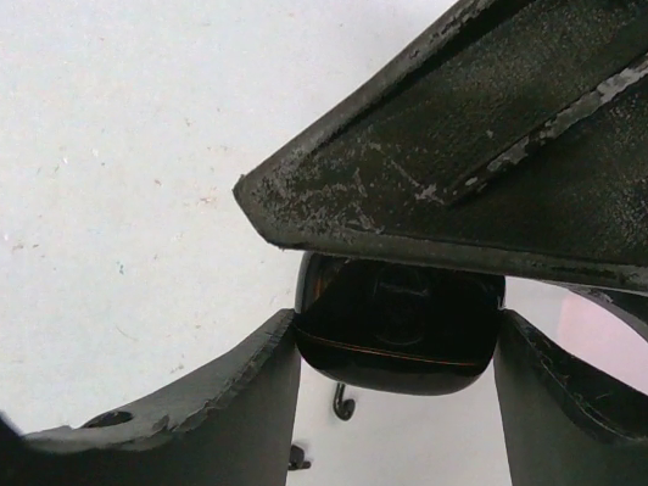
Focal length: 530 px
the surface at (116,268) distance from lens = 28.4 cm
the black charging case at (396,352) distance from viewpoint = 12.8 cm
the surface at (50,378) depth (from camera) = 27.3 cm
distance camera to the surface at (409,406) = 46.9 cm
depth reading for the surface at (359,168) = 8.8 cm
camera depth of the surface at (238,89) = 31.0 cm
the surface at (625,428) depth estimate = 6.2 cm
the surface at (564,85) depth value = 8.0 cm
